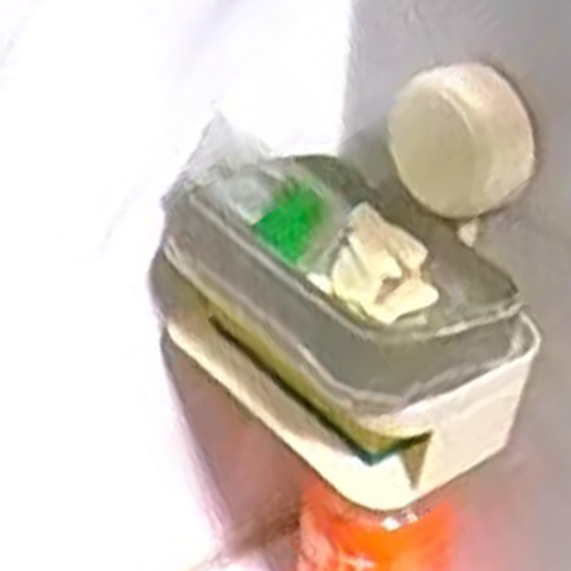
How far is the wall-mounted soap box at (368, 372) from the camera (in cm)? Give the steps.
Edge pixels: (186, 176), (493, 456)
Real span ~ 15.9 cm
Span in pixels = sqrt((493 - 186)**2 + (456 - 176)**2) = 416 px
Focal length ~ 1450 px
Depth = focal length * real span / span in pixels = 1450 * 15.9 / 416 = 55.4 cm
